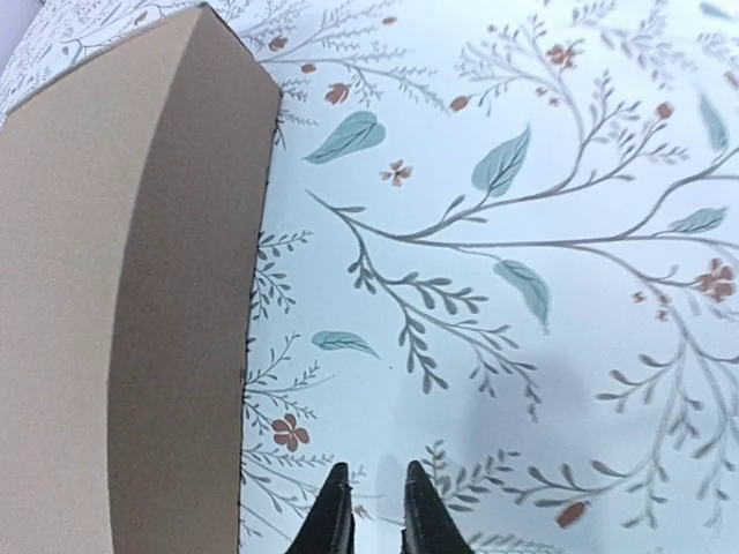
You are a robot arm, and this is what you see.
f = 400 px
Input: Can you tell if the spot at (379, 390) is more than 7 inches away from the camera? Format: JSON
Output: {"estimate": false}
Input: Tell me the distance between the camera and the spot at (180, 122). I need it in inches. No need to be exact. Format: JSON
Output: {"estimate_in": 4}
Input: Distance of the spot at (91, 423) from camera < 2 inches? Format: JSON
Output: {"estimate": false}
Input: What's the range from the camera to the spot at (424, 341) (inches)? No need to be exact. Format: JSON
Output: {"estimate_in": 5}
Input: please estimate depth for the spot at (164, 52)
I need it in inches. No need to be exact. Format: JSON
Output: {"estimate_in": 4}
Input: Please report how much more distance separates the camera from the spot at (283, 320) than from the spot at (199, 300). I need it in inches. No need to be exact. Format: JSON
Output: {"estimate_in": 1}
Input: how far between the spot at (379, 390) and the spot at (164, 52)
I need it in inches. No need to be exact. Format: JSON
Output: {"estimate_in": 5}
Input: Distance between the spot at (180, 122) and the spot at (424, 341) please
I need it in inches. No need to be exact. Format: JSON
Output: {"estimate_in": 4}
